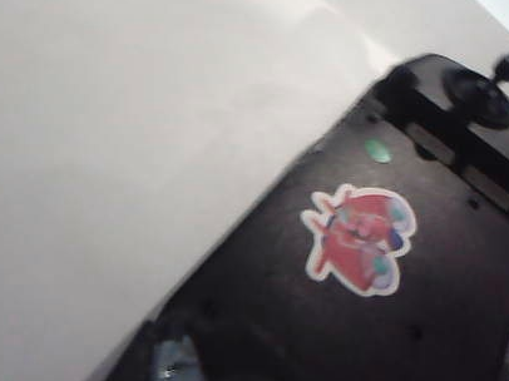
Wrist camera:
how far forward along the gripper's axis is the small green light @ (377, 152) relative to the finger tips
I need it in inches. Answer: 4.3 in.
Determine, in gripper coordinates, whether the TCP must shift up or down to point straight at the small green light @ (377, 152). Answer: Down.
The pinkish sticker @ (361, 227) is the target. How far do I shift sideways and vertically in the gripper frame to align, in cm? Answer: 5.5 cm right, then 3.9 cm down.
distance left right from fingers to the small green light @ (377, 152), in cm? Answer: 6.7 cm right.
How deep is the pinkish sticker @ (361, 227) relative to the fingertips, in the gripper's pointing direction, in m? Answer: 0.076 m.
